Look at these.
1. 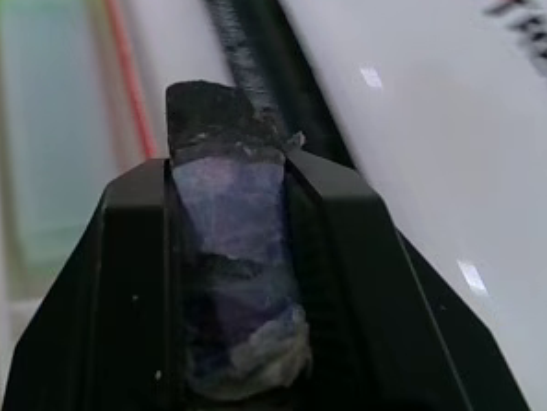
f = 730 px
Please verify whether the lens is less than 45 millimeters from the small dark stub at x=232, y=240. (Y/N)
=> N
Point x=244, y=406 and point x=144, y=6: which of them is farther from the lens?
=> Point x=144, y=6
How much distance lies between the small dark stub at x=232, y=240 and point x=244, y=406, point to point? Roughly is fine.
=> 17 millimeters
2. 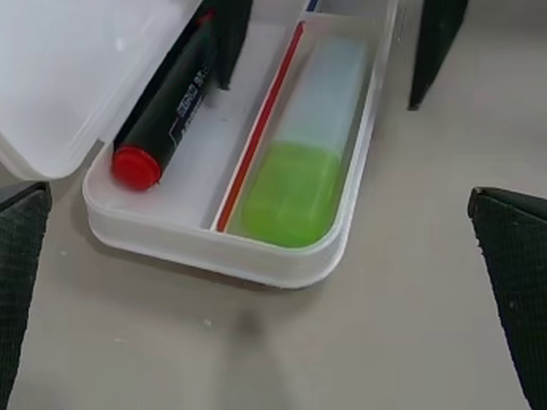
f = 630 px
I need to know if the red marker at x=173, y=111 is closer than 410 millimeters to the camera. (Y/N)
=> Y
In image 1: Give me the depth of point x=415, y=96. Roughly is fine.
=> 173 millimeters
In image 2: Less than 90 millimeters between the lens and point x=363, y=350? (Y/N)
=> N
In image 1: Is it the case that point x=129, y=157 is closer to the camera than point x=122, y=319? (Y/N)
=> N
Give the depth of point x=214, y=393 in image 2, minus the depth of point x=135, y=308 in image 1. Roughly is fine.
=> 103 millimeters
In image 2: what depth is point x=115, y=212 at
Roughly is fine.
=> 182 millimeters
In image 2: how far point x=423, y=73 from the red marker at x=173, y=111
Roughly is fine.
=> 88 millimeters
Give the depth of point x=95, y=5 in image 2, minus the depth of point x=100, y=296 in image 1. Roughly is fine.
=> 147 millimeters
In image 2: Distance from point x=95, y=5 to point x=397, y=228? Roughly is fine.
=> 127 millimeters
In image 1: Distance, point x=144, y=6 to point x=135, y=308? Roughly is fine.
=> 153 millimeters
